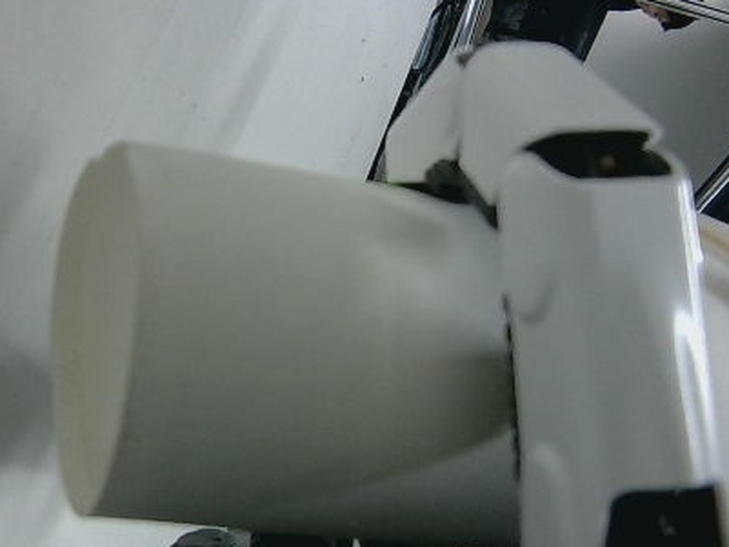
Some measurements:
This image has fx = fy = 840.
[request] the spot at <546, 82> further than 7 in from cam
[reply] nope
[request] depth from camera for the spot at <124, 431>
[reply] 3.9 in
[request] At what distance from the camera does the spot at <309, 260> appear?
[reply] 4.1 in
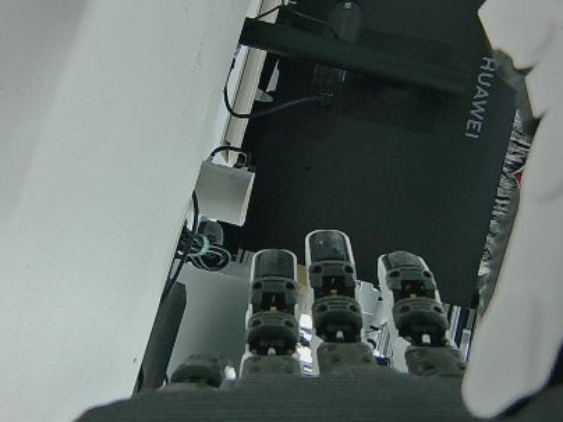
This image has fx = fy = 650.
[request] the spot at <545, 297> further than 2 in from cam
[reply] yep
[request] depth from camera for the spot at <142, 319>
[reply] 22.2 in
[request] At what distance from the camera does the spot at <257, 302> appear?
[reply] 8.7 in
